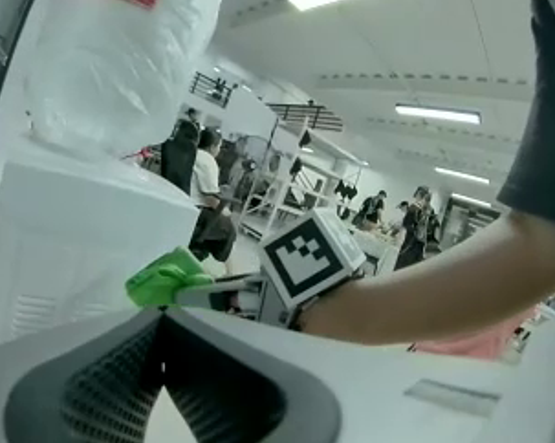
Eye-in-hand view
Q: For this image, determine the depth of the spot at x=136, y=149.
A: 13.5 inches.
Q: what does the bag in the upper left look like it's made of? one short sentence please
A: it looks like thin, see-through plastic.
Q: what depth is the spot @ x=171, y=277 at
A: 11.9 inches.
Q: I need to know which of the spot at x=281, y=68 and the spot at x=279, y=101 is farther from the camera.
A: The spot at x=279, y=101.
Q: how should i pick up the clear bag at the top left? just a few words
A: gently, so it doesn't tear
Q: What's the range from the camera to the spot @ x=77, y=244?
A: 11.0 inches.
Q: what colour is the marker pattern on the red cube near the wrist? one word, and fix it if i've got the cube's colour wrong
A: white
